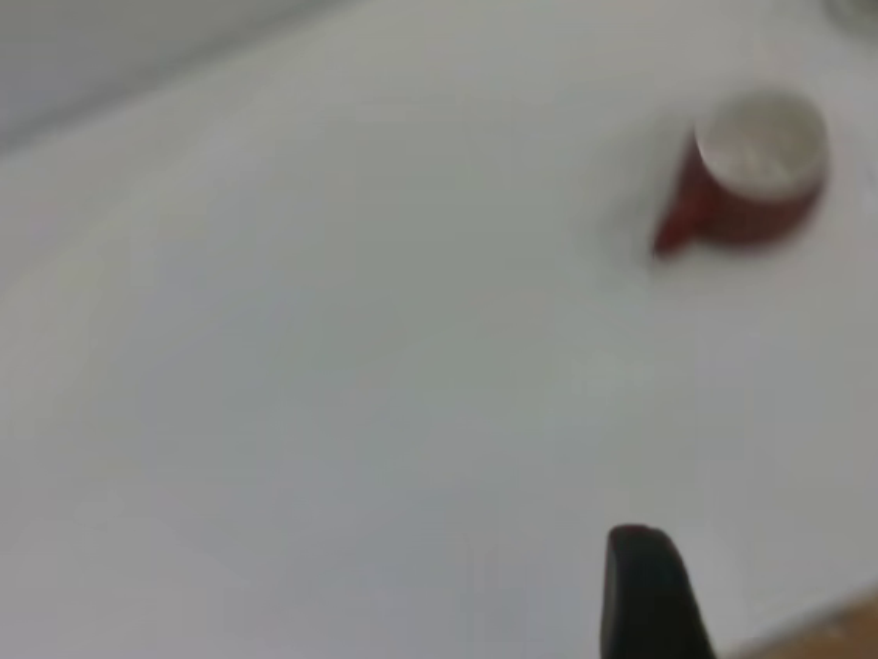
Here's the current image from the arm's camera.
Side to side, the width of the red cup seen at (x=754, y=173) is about 9.2cm.
The camera sees the red cup seen at (x=754, y=173) at a depth of 59.9cm.
